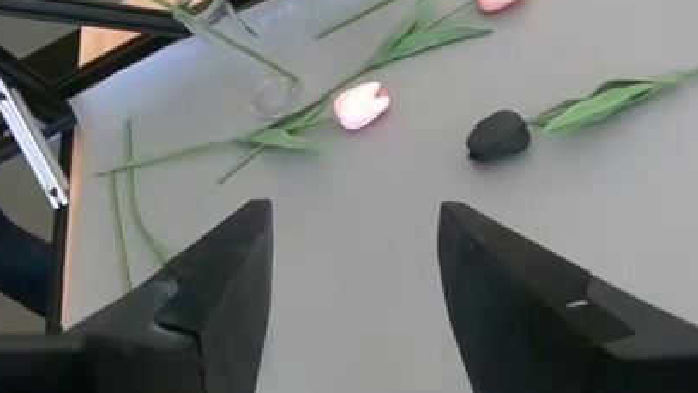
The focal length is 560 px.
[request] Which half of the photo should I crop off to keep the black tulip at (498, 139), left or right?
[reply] left
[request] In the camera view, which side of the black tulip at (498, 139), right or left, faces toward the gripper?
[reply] left
